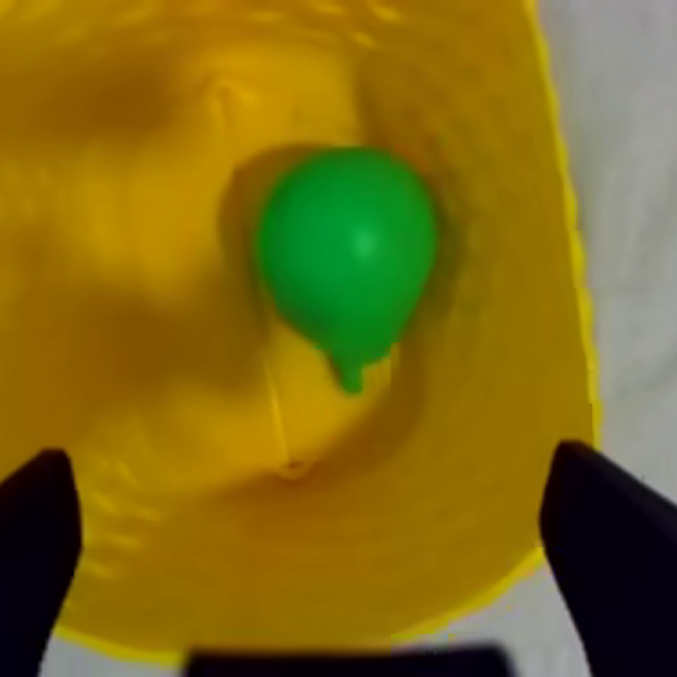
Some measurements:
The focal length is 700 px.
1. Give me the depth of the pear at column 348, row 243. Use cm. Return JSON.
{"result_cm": 23.2}
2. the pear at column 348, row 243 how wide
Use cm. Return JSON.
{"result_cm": 6.6}
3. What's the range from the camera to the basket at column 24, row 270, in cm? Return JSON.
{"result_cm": 23.3}
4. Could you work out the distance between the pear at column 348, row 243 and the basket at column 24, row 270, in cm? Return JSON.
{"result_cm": 11.4}
